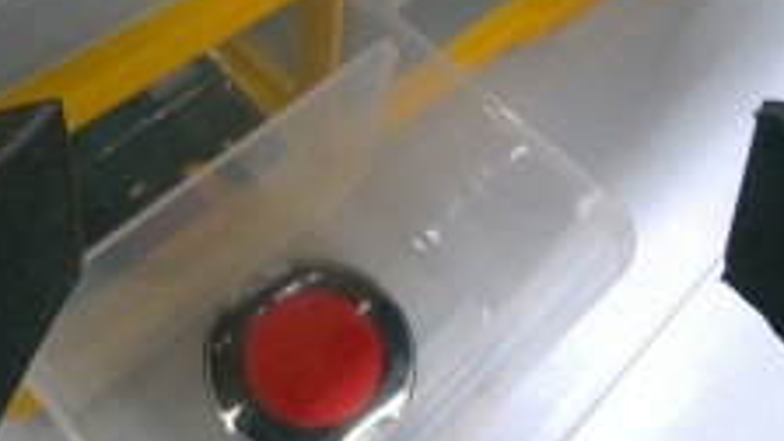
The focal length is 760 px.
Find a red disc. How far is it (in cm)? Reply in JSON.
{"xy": [313, 348], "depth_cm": 22.1}
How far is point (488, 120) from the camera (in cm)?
18.6
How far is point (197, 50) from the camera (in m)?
0.171
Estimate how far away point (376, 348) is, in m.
0.222
